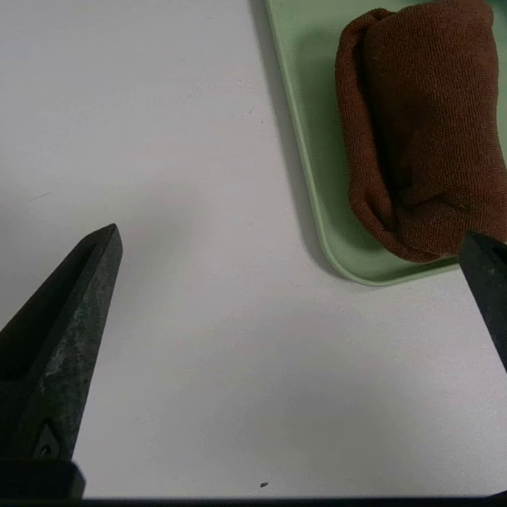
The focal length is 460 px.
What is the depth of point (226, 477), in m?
0.26
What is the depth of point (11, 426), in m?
0.07
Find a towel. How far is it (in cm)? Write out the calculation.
Position in the image: (422, 141)
Edges: (344, 141), (497, 124)
Span in the image = √((497 − 344)² + (141 − 124)²) = 154 px
Physical span ≈ 7.2 cm
Depth = focal length × physical span / span in the image = 460 × 7.2 / 154 = 21.5 cm
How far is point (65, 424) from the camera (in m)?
0.09
